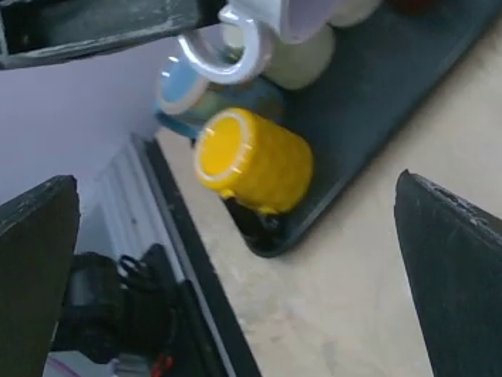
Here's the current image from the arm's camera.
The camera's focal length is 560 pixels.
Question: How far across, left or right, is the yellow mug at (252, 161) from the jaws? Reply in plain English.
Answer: 1.2 centimetres to the right or so.

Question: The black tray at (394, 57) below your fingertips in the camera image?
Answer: No.

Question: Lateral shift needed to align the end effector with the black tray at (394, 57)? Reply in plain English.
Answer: About 14.8 centimetres to the right, I think.

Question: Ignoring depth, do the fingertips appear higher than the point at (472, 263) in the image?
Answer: Yes.

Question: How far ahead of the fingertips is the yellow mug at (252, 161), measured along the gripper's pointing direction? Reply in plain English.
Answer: The yellow mug at (252, 161) is 21.0 centimetres ahead.

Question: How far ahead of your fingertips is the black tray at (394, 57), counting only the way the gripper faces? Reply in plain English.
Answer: The black tray at (394, 57) is 30.3 centimetres ahead.

